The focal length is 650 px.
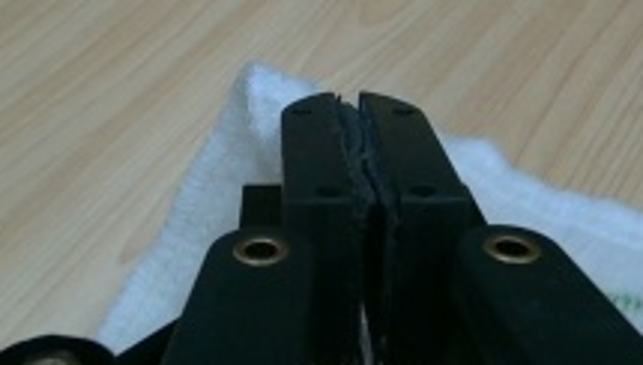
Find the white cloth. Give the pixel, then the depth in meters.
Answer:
(596, 243), 0.181 meters

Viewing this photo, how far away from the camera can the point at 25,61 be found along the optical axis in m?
0.227

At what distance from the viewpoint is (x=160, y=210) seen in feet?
0.633

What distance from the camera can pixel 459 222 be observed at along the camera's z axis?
0.271 feet

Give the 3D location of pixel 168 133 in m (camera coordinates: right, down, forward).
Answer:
(-0.049, -0.016, 0.208)

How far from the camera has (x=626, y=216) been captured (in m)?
0.185

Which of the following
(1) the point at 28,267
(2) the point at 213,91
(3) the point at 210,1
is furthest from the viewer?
(3) the point at 210,1

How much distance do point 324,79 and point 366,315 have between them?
0.136 meters

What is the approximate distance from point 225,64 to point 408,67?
62mm

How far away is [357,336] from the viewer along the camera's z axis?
0.283 feet

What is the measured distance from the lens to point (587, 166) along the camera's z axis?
195 mm

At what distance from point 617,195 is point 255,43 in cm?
12.6

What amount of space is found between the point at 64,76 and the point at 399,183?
6.85 inches

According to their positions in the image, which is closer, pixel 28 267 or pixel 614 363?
pixel 614 363

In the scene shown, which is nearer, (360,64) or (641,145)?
(641,145)

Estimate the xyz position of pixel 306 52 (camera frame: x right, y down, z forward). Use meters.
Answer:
(-0.005, -0.045, 0.223)

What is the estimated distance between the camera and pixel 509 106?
208 millimetres

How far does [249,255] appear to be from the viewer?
0.074 metres
